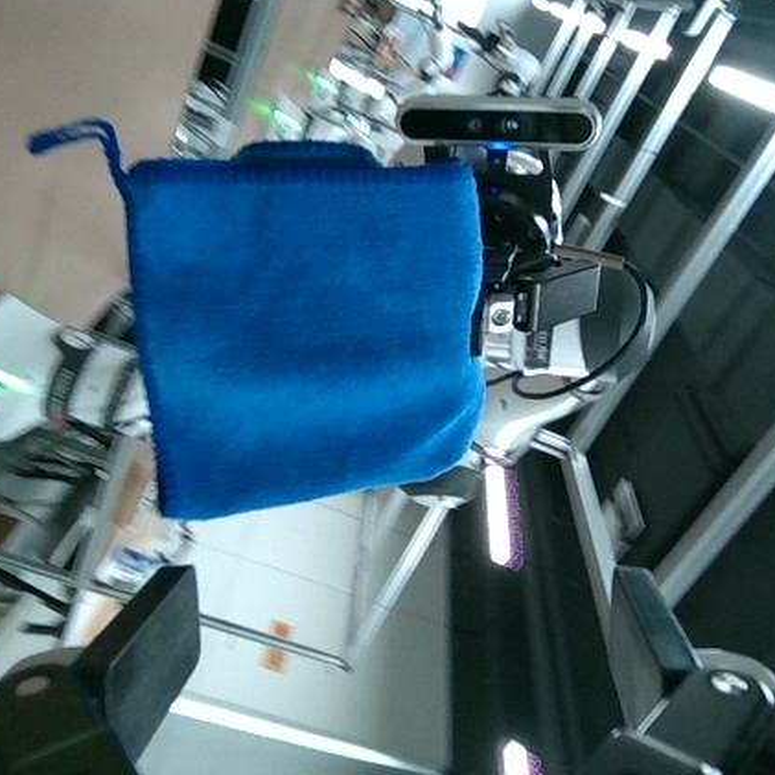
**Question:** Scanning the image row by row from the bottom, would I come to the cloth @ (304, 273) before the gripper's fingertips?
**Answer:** nope

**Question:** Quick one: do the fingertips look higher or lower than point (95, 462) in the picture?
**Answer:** lower

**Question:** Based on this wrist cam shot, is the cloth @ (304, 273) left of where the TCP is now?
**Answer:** yep

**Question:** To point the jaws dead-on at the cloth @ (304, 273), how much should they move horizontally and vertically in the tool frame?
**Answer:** 3.9 centimeters left, 7.8 centimeters up

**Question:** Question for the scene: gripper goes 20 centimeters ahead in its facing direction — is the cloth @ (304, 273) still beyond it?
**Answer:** nope

